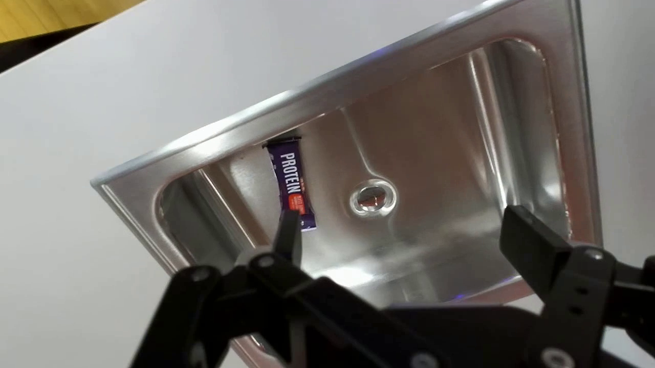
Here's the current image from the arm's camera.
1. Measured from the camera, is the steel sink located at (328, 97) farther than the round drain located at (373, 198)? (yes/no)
No
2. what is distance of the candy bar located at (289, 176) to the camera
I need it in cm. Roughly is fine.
~49 cm
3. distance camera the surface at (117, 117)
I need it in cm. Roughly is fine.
~35 cm
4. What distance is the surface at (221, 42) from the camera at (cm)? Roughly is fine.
~32 cm
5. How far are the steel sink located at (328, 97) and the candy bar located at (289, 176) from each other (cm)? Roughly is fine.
~17 cm
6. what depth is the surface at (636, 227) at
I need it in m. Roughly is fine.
~0.45 m
